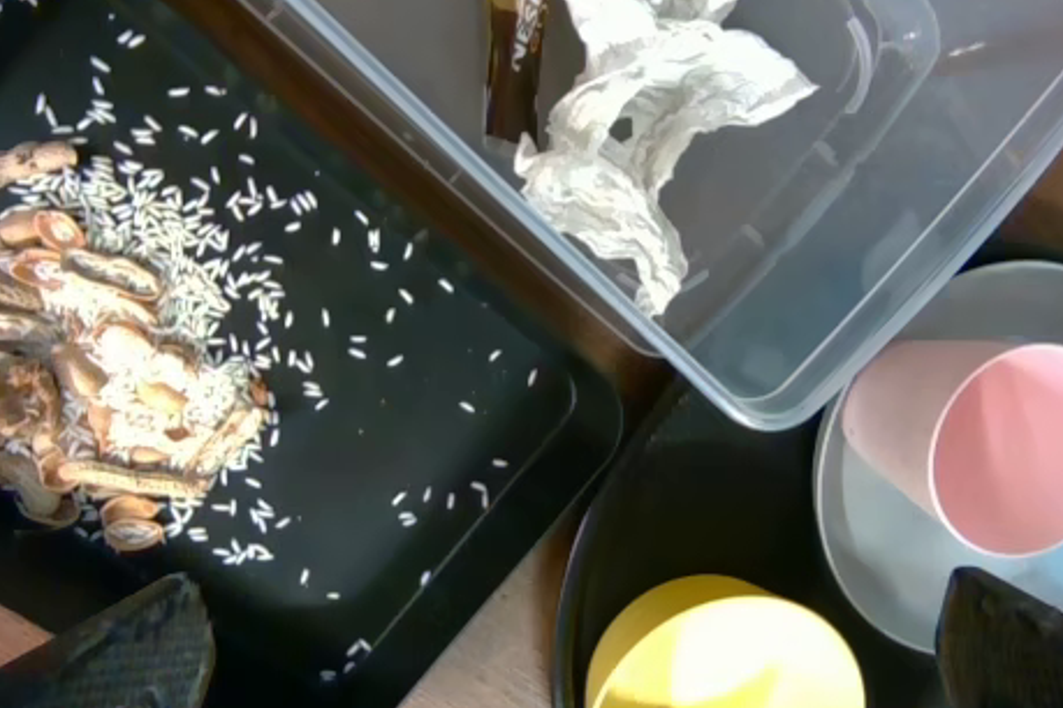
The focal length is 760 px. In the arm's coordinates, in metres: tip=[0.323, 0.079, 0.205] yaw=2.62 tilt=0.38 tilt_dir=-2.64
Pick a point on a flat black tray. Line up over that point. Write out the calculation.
Flat black tray: at (443, 392)
Where the gripper would land: (471, 360)
Offset right in the image ≈ -0.012 m
Offset up in the image ≈ -0.013 m
Image right, in the arm's axes = (cos(yaw), sin(yaw)) = (cos(2.62), sin(2.62)) = (-0.867, 0.498)
Image up, in the arm's axes = (-sin(yaw), cos(yaw)) = (-0.498, -0.867)
Move = offset right * image right + offset up * image up = -0.012 * (-0.867, 0.498) + (-0.013) * (-0.498, -0.867) = (0.017, 0.005) m
Goal = tip + move = (0.323, 0.079) + (0.017, 0.005) = (0.340, 0.084) m
Distance to move = sqrt(0.017^2 + 0.005^2) = 0.018 m
Lined up already (within 0.02 m)? 0.018 < 0.02, so yes
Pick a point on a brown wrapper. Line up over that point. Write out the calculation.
Brown wrapper: at (510, 33)
Where the gripper would land: (471, 360)
Offset right in the image ≈ 0.011 m
Offset up in the image ≈ 0.117 m
Image right, in the arm's axes = (cos(yaw), sin(yaw)) = (cos(2.62), sin(2.62)) = (-0.867, 0.498)
Image up, in the arm's axes = (-sin(yaw), cos(yaw)) = (-0.498, -0.867)
Move = offset right * image right + offset up * image up = 0.011 * (-0.867, 0.498) + 0.117 * (-0.498, -0.867) = (-0.068, -0.096) m
Goal = tip + move = (0.323, 0.079) + (-0.068, -0.096) = (0.255, -0.017) m
Distance to move = sqrt((-0.068)^2 + (-0.096)^2) = 0.118 m
Lined up already (within 0.02 m)? 0.118 >= 0.02, so no
